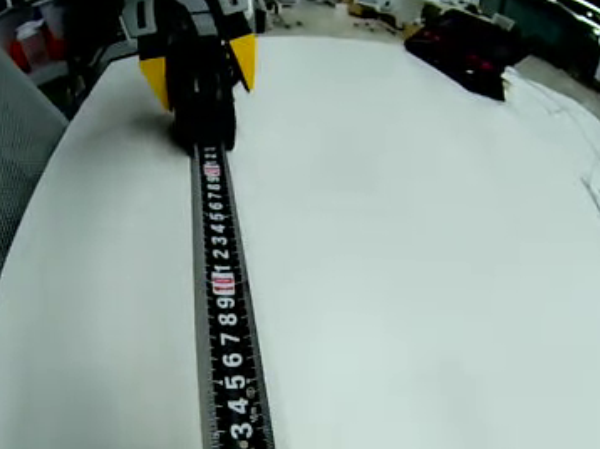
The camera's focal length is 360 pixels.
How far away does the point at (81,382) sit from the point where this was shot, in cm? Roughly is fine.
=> About 13 centimetres.
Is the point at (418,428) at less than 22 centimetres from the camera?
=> Yes.
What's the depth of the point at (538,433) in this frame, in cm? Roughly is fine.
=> About 12 centimetres.
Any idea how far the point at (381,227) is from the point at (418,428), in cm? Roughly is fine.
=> About 12 centimetres.
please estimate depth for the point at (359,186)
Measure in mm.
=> About 234 millimetres.
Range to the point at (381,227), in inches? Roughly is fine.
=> About 8 inches.
